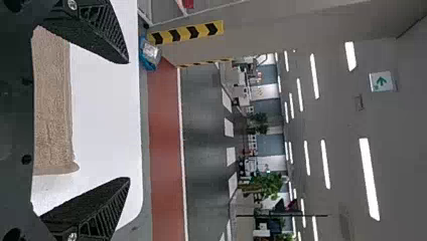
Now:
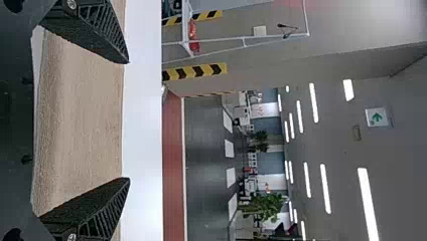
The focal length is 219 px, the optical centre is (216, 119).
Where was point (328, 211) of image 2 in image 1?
[328, 186]
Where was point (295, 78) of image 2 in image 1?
[295, 41]
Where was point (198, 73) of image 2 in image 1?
[193, 34]
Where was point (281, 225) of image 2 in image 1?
[281, 201]
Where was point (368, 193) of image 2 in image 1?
[369, 163]
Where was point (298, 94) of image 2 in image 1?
[298, 72]
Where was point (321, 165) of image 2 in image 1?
[322, 141]
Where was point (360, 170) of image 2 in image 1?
[361, 141]
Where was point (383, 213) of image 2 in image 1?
[384, 181]
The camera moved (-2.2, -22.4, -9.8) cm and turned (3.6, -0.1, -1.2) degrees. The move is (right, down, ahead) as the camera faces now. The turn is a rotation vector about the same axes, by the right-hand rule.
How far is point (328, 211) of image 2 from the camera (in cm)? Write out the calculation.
In image 1: (328, 186)
Lens distortion: small
Corrected for the turn = (328, 186) rotated by (-3.6, 0.1, 1.2) degrees = (329, 204)
Shift in y = 204 − 211 = -7 px, too small to triangulate
Depth by eye ≈ 559.5 cm
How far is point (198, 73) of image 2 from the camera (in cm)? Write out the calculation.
In image 1: (193, 34)
Lens distortion: small
Corrected for the turn = (193, 34) rotated by (-3.6, 0.1, 1.2) degrees = (195, 49)
Shift in y = 49 − 73 = -24 px
Pixels from centre = 49 − 119 = -70 px
Depth = (focal length × move down − pixels from centre × move ahead) ÷ shift = (219 × (-22.4) − (-70) × (-9.8)) ÷ (-24) = (-4905.6 − 686) ÷ (-24) = -5591.6 ÷ (-24) = 233.0 cm
